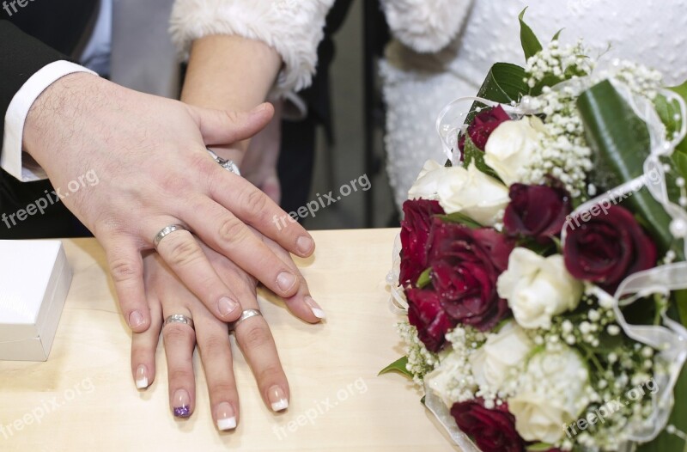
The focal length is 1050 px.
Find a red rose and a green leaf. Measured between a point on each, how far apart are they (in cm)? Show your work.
Red rose: at (469, 272), depth ≈ 62.9 cm
Green leaf: at (623, 155), depth ≈ 60.8 cm
Difference across the image ≈ 11.1 cm
Depth difference = 62.9 - 60.8 = 2.1 cm
Straight-line distance = sqrt(difference across the image^2 + depth difference^2) = sqrt(11.1^2 + 2.1^2) = 11.3 cm
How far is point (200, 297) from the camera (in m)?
0.801
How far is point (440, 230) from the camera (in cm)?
64.4
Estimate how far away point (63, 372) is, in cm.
76.4
